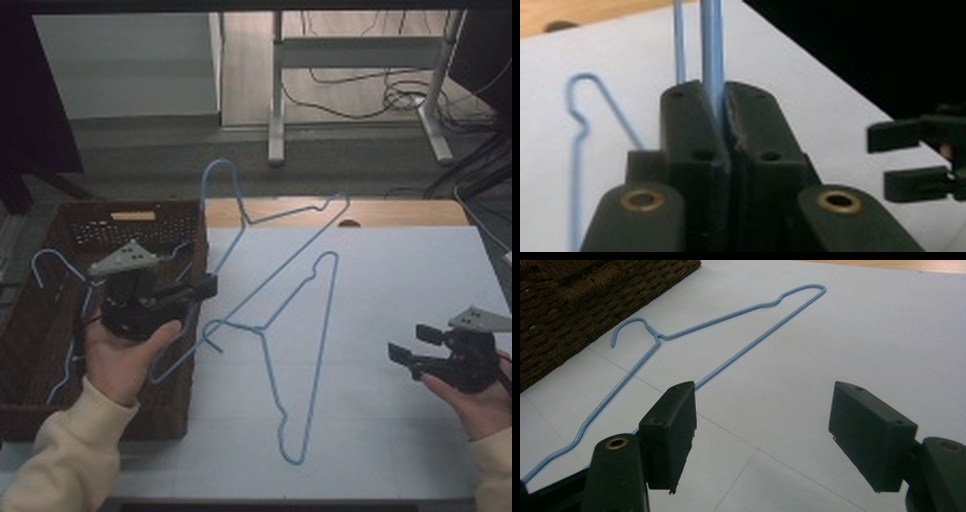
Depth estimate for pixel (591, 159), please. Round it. Approx. 38 centimetres.
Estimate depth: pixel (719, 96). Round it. Approx. 12 centimetres.
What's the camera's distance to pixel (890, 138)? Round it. Approx. 41 centimetres.
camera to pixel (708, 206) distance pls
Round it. Approx. 9 centimetres.
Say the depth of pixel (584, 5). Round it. Approx. 58 centimetres.
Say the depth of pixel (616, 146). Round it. Approx. 41 centimetres.
